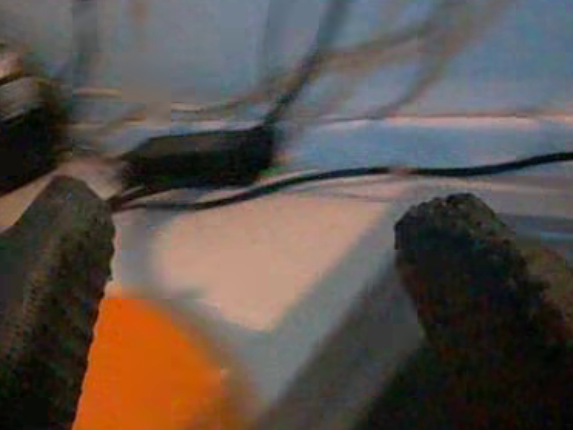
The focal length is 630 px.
> What distance separates point 572,230 from the camera in cm? Round it.
35
> i need the depth for point 358,221
Answer in cm. Round it.
40
> Taking depth into account, what's the distance between point 339,353 and point 415,215 in cm? Round it.
20
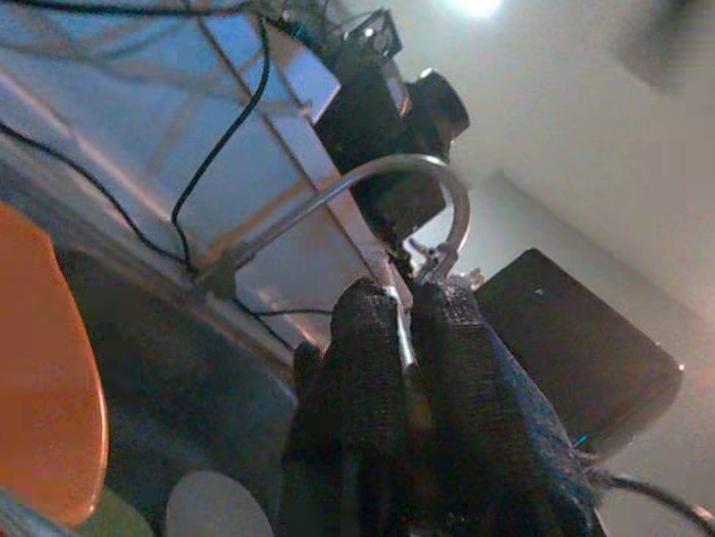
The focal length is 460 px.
> What distance separates point 118,189 from the camera in cm? Round it.
49
> i need the depth for point 464,301
Answer in cm. Round it.
8
> Taking depth into account, what's the distance between point 347,338 and point 278,335 in cm? Round it.
72
